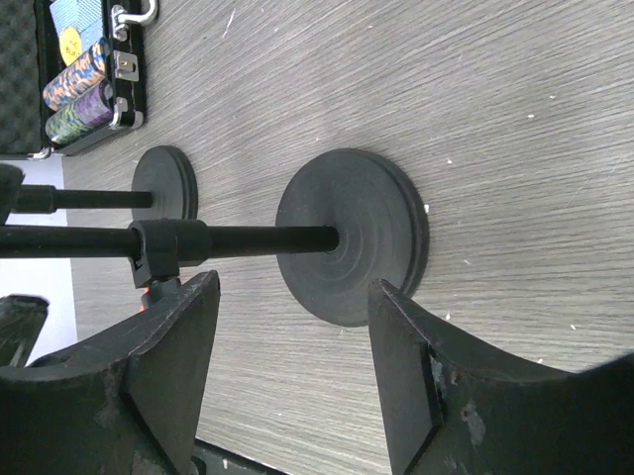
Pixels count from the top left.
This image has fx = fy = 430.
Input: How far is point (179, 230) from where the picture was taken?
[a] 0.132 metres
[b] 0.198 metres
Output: [b]
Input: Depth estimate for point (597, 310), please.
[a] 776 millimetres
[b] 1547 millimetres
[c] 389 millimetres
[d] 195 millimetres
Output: [d]
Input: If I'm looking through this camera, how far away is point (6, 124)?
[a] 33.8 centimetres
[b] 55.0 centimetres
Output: [b]
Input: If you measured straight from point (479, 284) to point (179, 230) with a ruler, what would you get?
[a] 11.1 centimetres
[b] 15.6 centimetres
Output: [b]
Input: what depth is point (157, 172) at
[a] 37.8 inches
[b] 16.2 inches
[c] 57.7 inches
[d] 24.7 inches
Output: [b]
